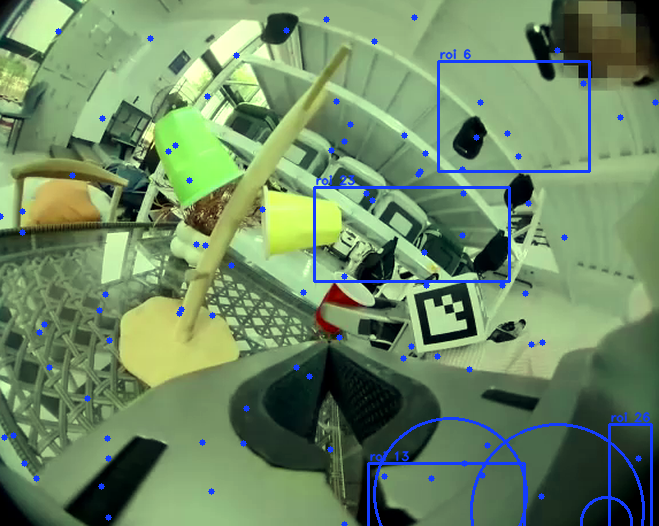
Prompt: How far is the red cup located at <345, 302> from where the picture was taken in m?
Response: 0.226

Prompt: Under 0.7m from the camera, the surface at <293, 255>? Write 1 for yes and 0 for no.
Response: 0

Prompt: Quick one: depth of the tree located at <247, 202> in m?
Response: 0.145

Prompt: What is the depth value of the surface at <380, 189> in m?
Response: 0.795

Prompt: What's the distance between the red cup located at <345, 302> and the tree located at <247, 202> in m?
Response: 0.166

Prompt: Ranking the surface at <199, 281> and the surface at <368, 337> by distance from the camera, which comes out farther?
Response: surface at <368, 337>

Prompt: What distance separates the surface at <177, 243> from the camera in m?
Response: 0.299

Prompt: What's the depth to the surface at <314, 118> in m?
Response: 0.895

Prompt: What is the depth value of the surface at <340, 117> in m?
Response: 0.758

